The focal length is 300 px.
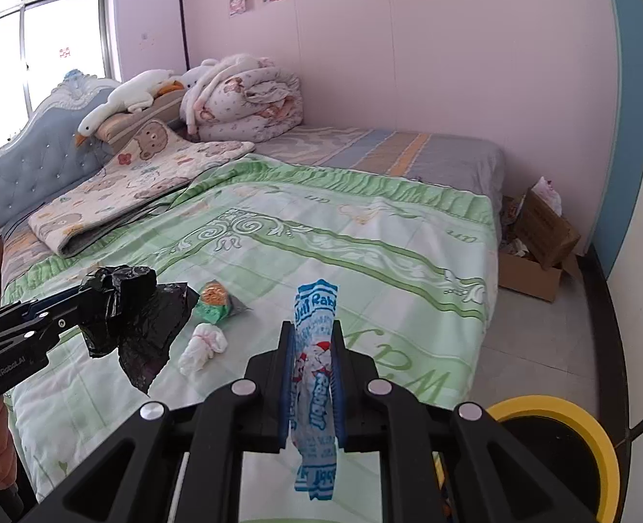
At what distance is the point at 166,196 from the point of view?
2.788 ft

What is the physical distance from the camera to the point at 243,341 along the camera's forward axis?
1.218ft

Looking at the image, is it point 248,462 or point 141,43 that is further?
point 141,43

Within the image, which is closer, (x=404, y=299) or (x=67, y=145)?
(x=404, y=299)

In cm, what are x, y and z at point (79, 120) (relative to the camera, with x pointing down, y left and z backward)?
(-89.9, 155.6, -127.5)

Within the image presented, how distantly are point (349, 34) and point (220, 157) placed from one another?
1.023 meters

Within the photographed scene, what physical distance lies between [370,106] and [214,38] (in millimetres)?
1399

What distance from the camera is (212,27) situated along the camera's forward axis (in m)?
1.642

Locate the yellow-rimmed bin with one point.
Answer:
(599, 443)

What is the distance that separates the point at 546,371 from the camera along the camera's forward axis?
802mm

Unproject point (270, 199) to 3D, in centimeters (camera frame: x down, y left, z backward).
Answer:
(-16.2, 13.3, -76.5)

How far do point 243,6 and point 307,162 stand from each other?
4.922ft

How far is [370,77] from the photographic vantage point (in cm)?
138.3

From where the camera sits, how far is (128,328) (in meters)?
0.152

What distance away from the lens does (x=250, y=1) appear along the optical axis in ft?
4.534

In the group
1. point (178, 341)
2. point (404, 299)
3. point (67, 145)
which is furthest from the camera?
point (67, 145)

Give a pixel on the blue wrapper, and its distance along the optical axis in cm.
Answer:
(315,390), 9.3 cm

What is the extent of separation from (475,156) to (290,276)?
3.041 feet

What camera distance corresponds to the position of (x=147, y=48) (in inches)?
62.94
